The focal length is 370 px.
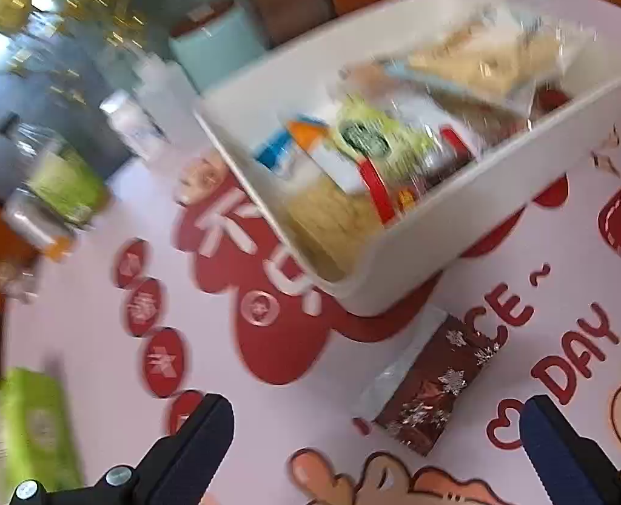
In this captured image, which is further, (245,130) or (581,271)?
(245,130)

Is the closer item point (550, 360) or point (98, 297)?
point (550, 360)

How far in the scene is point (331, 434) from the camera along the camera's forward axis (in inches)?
8.30

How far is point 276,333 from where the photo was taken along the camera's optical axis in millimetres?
263

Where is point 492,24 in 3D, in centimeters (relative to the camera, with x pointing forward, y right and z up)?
(24.0, 13.8, 19.5)

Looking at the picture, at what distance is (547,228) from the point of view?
0.231 metres

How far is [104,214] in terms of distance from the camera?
44.7 centimetres

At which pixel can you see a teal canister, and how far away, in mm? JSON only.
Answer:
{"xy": [217, 44], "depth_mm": 374}

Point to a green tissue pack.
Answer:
(34, 431)

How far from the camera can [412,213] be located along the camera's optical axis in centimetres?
17.1

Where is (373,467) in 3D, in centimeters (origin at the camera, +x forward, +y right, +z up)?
(19.1, 3.4, -12.6)

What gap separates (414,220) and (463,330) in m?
0.083

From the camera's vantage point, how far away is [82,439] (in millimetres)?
277

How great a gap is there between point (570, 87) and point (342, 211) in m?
0.261

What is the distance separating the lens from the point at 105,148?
493 millimetres

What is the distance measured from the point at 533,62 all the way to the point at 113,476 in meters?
0.317

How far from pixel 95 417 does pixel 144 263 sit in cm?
16.1

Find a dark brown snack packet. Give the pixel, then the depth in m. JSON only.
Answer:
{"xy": [429, 389], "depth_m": 0.191}

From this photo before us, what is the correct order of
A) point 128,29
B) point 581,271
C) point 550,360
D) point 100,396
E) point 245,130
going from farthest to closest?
1. point 128,29
2. point 245,130
3. point 100,396
4. point 581,271
5. point 550,360

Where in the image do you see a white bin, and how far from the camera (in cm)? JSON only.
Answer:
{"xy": [471, 213], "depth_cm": 20.5}

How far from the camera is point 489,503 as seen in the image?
0.511 ft
